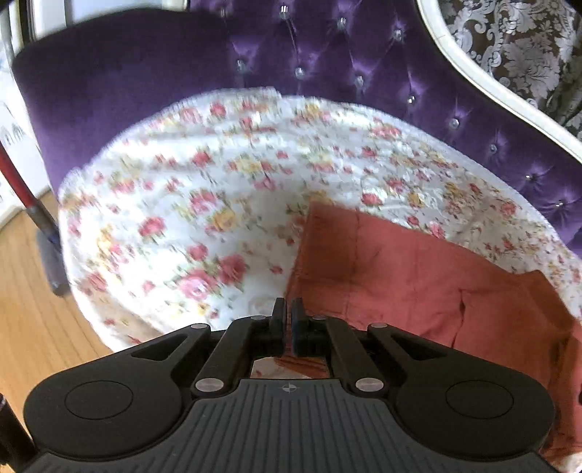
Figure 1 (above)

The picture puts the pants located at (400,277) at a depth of 21.5 cm.
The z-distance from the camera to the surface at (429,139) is 40.9 cm.
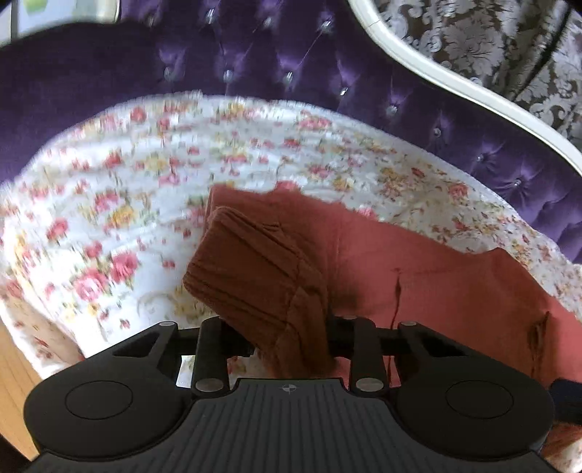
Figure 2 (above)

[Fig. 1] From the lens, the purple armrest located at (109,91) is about 25.4 cm away.
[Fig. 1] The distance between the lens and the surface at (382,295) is 20.5 cm.
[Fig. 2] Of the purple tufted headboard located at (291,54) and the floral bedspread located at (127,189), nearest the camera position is the floral bedspread.
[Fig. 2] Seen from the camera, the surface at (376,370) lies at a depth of 6.8 cm.
